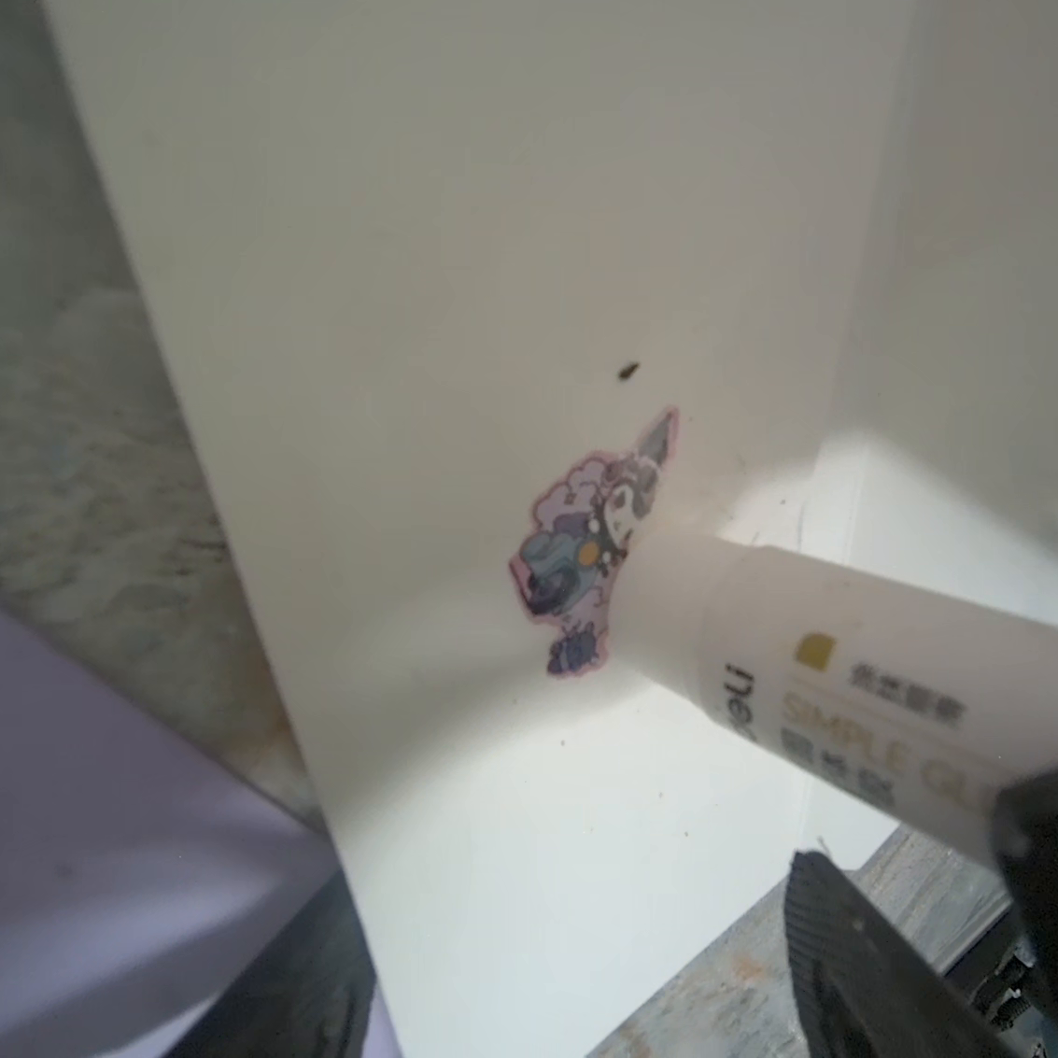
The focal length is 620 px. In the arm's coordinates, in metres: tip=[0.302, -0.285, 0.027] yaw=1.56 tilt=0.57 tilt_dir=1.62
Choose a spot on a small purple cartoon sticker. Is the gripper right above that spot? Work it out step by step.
Small purple cartoon sticker: pixel (592, 511)
Spot straight below the gripper: (526, 812)
Offset right in the picture ≈ 0.012 m
Offset up in the picture ≈ 0.050 m
Picture right, in the arm's axes = (cos(yaw), sin(yaw)) = (cos(1.56), sin(1.56)) = (0.011, 1.000)
Picture up, in the arm's axes = (-sin(yaw), cos(yaw)) = (-1.000, 0.011)
Move = offset right × picture right + offset up × picture up = 0.012 × (0.011, 1.000) + 0.050 × (-1.000, 0.011) = (-0.050, 0.013) m
New position = tip + move = (0.302, -0.285) + (-0.050, 0.013) = (0.252, -0.272) m
Distance to move = √((-0.050)² + 0.013²) = 0.052 m
Lined up (within 0.02 m)? 0.052 ≥ 0.02, so no
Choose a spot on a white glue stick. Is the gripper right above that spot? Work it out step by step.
White glue stick: pixel (915, 694)
Spot straight below the gripper: (526, 812)
Offset right in the picture ≈ 0.021 m
Offset up in the picture ≈ 0.046 m
Picture right, in the arm's axes = (cos(yaw), sin(yaw)) = (cos(1.56), sin(1.56)) = (0.011, 1.000)
Picture up, in the arm's axes = (-sin(yaw), cos(yaw)) = (-1.000, 0.011)
Move = offset right × picture right + offset up × picture up = 0.021 × (0.011, 1.000) + 0.046 × (-1.000, 0.011) = (-0.046, 0.022) m
New position = tip + move = (0.302, -0.285) + (-0.046, 0.022) = (0.256, -0.263) m
Distance to move = √((-0.046)² + 0.022²) = 0.051 m
Lined up (within 0.02 m)? 0.051 ≥ 0.02, so no
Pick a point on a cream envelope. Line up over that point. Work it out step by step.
Cream envelope: pixel (511, 188)
Spot straight below the gripper: (526, 812)
Offset right in the picture ≈ 0.001 m
Offset up in the picture ≈ 0.089 m
Picture right, in the arm's axes = (cos(yaw), sin(yaw)) = (cos(1.56), sin(1.56)) = (0.011, 1.000)
Picture up, in the arm's axes = (-sin(yaw), cos(yaw)) = (-1.000, 0.011)
Move = offset right × picture right + offset up × picture up = 0.001 × (0.011, 1.000) + 0.089 × (-1.000, 0.011) = (-0.089, 0.002) m
New position = tip + move = (0.302, -0.285) + (-0.089, 0.002) = (0.213, -0.283) m
Distance to move = √((-0.089)² + 0.002²) = 0.089 m
Lined up before the move (within 0.02 m)? 0.089 ≥ 0.02, so no
